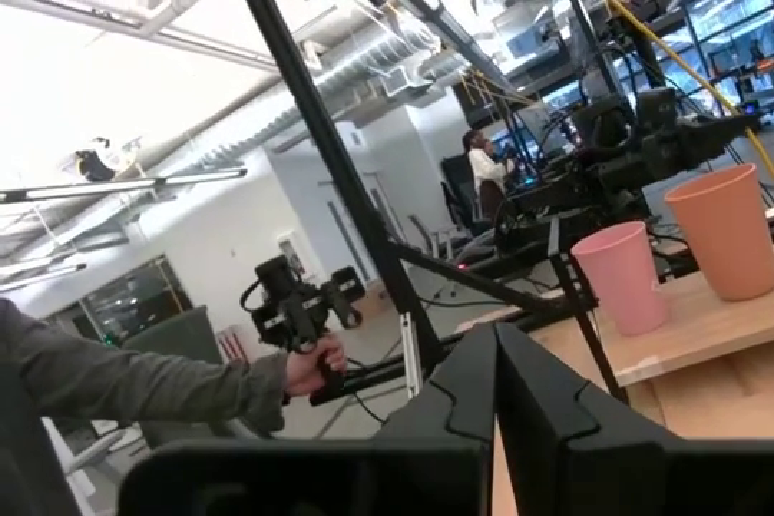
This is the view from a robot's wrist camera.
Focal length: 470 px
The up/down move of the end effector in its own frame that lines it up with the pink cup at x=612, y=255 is 10.4 centimeters down.
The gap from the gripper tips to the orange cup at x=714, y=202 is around 41.1 centimeters.
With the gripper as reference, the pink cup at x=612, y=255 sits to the right.
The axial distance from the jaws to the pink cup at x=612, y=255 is 35.0 centimeters.
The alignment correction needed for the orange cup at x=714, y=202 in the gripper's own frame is 23.3 centimeters to the right and 4.5 centimeters down.
